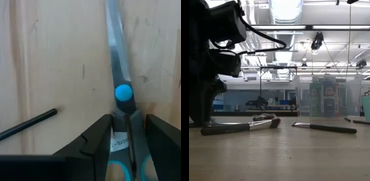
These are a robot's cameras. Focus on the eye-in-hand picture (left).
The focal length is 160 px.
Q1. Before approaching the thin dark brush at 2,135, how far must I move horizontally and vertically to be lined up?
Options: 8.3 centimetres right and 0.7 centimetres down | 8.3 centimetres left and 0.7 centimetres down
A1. 8.3 centimetres left and 0.7 centimetres down

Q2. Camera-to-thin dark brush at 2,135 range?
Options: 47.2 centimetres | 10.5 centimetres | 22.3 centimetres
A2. 10.5 centimetres

